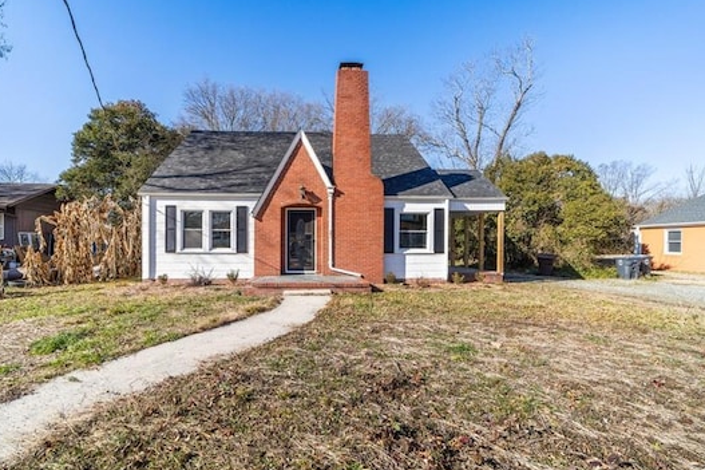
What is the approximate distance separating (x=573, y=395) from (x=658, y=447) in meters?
0.98

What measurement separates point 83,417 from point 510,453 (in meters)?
3.55

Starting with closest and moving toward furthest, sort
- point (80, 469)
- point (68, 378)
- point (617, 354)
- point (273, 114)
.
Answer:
point (80, 469) < point (68, 378) < point (617, 354) < point (273, 114)

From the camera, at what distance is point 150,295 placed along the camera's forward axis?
9.93 meters

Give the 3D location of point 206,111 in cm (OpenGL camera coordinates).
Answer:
(-1263, 1059, -3167)

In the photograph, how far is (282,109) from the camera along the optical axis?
3261 cm

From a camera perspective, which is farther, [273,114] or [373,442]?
[273,114]

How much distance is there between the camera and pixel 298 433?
9.72 feet

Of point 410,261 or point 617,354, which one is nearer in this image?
point 617,354

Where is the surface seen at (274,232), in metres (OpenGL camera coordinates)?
(-2.59, 0.09, -12.15)

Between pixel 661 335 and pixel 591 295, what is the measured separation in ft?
17.1

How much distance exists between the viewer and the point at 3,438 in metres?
2.66

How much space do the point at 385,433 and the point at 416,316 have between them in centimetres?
498

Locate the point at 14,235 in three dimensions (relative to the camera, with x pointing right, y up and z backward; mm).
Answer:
(-20813, 22, -21387)

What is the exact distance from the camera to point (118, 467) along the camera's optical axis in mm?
2361

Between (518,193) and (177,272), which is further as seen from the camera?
(518,193)

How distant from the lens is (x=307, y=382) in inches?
160

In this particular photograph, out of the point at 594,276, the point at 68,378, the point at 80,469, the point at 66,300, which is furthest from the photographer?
the point at 594,276

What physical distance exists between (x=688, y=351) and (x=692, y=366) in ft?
3.03

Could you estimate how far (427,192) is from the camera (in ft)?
43.7

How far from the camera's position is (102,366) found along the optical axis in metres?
4.30

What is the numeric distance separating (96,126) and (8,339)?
67.7ft

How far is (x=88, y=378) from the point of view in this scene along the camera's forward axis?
392 centimetres
